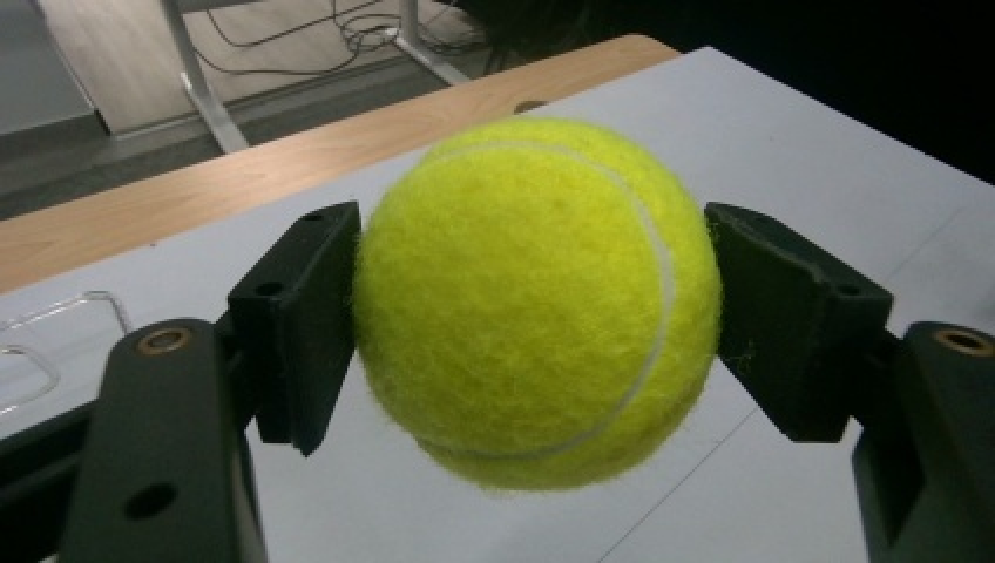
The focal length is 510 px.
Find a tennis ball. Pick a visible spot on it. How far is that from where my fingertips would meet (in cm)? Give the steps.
Where the fingertips would meet: at (519, 259), depth ~ 10.8 cm
Tennis ball: at (536, 296), depth ~ 7.9 cm
Forward = object depth - fingertip depth = 7.9 - 10.8 = -2.9 cm
Right of the fingertips ~ 0.1 cm
Down from the fingertips ~ 0.7 cm
Distance = sqrt(forward**2 + right**2 + down**2) = sqrt((-2.9)**2 + 0.1**2 + 0.7**2) = 3.0 cm
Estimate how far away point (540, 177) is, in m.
0.083
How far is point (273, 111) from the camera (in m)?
1.650
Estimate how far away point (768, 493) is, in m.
0.248
